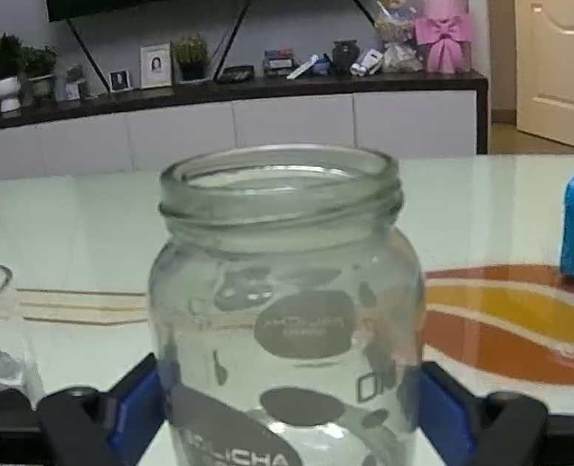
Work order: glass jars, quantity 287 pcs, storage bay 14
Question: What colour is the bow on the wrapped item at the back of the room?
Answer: The bow is pink.

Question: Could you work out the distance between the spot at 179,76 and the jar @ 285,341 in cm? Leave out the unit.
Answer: 201.6

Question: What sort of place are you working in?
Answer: Indoors, in a home-like room

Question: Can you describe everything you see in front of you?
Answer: An open clear glass jar with printed grey patches stands in the foreground, with my gripper's dark and blue fingers on either side of it. Around it is a pale, glossy surface with orange and brown curved patterns, and part of another clear glass object shows at the left edge. Behind that, a long low cabinet with white fronts and a dark top holds potted plants, framed pictures and assorted small items, with a door at the far right.

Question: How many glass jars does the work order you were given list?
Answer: The work order lists 287 pcs of glass jars.

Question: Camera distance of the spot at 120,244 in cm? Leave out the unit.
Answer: 45.2

